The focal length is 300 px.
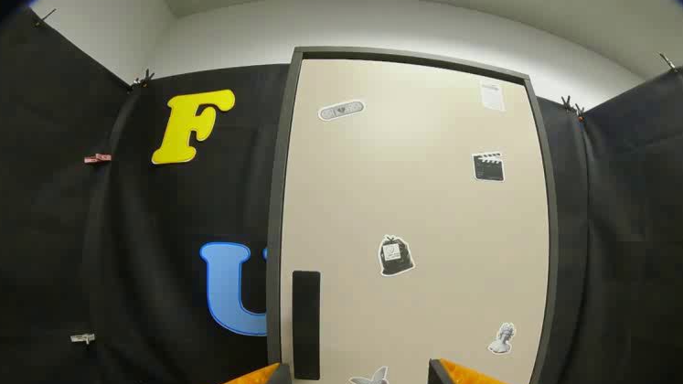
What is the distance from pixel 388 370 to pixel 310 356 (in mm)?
95

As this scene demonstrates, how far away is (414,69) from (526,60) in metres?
1.15

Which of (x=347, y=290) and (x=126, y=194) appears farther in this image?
(x=126, y=194)

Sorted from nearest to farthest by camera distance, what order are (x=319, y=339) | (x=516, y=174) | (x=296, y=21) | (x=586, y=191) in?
1. (x=319, y=339)
2. (x=516, y=174)
3. (x=586, y=191)
4. (x=296, y=21)

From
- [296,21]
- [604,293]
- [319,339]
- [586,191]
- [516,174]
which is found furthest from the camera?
[296,21]

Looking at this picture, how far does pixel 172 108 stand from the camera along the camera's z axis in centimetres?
94.9

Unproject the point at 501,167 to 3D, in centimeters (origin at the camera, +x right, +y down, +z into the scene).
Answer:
(20.6, -4.3, 35.1)

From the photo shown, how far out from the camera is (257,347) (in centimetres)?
71.8

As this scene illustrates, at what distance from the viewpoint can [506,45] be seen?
1.12 meters

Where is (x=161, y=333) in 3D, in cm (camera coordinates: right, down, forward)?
(-57.2, 46.5, 70.3)

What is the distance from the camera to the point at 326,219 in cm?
33.9

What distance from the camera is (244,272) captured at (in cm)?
79.0

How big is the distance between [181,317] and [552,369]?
1.33 m

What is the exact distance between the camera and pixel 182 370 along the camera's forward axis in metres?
0.67

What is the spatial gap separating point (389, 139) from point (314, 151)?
0.09 metres

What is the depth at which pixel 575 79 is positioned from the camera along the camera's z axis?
1071 mm

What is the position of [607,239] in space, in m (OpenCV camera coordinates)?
(0.964, 0.144, 0.759)

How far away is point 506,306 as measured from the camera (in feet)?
0.99

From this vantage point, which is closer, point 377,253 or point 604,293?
point 377,253

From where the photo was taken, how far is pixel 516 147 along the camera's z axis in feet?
1.18

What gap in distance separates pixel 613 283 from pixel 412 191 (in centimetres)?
98.2

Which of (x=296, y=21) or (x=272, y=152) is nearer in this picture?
(x=272, y=152)

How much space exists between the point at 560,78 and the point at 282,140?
1446 mm
